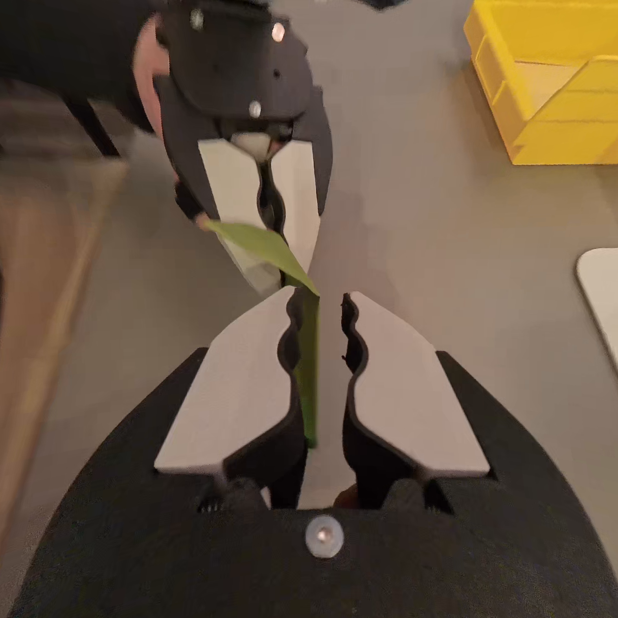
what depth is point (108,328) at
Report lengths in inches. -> 9.8 inches.
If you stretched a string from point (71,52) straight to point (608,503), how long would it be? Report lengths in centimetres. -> My estimate is 45.3 centimetres.
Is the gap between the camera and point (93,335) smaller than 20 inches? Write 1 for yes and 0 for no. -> 1
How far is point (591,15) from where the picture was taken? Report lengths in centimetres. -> Roughly 35.8 centimetres.
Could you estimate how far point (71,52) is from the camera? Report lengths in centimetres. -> Around 22.3 centimetres.
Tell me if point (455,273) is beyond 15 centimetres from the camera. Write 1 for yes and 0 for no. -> 1
